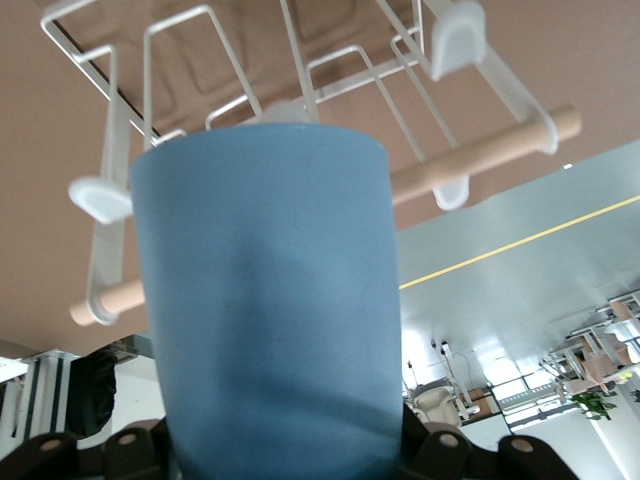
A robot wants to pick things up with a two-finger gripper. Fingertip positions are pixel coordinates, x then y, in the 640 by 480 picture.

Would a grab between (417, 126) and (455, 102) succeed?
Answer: Yes

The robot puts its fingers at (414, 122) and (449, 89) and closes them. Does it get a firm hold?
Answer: Yes

